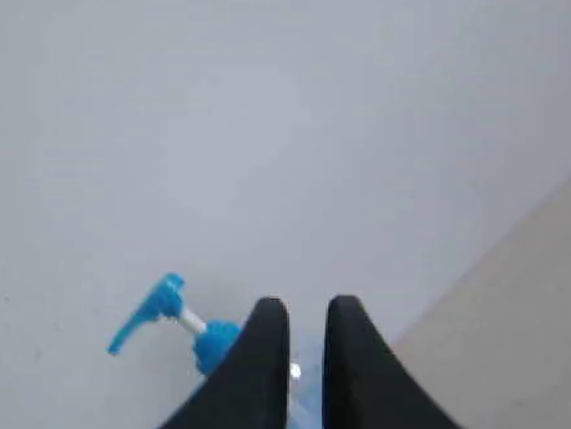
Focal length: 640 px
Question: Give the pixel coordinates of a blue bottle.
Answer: column 213, row 344

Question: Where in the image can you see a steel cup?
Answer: This photo doesn't show any steel cup.

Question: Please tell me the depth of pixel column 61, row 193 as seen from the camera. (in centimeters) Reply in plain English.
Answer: Pixel column 61, row 193 sits about 67.7 cm away.

